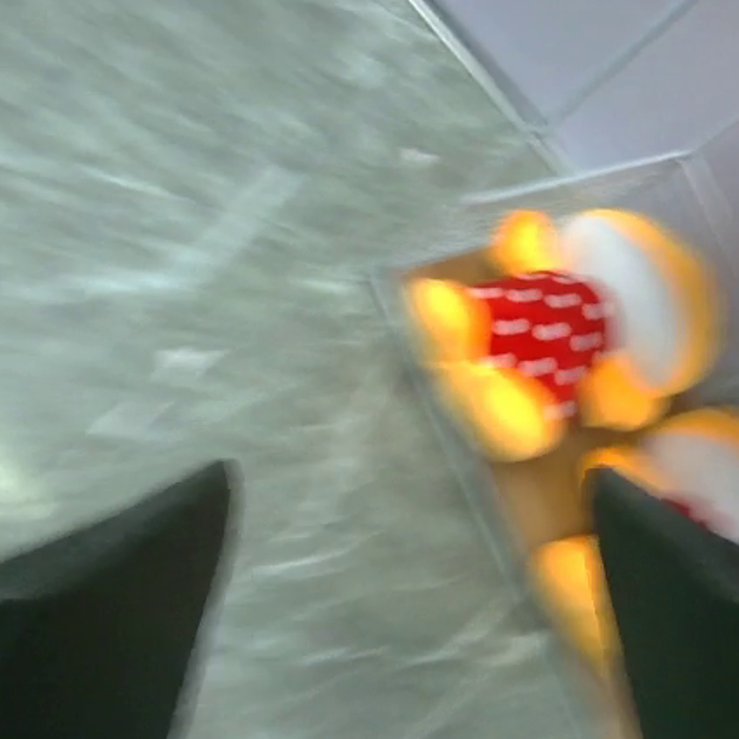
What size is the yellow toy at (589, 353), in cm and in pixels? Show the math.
Actual span ≈ 13.0 cm
Endpoints: (501, 225), (639, 425)
Span in pixels = sqrt((639 - 501)^2 + (425 - 225)^2) = 243 px
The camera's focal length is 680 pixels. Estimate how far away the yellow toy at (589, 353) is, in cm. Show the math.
Depth = focal length * actual span / span in pixels = 680 * 13.0 / 243 = 36.4 cm
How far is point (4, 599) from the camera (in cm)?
7.5
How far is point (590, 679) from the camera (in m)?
0.37
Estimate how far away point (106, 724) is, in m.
0.10
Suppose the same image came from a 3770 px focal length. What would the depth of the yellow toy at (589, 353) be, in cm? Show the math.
Depth = focal length * actual span / span in pixels = 3770 * 13.0 / 243 = 201.7 cm
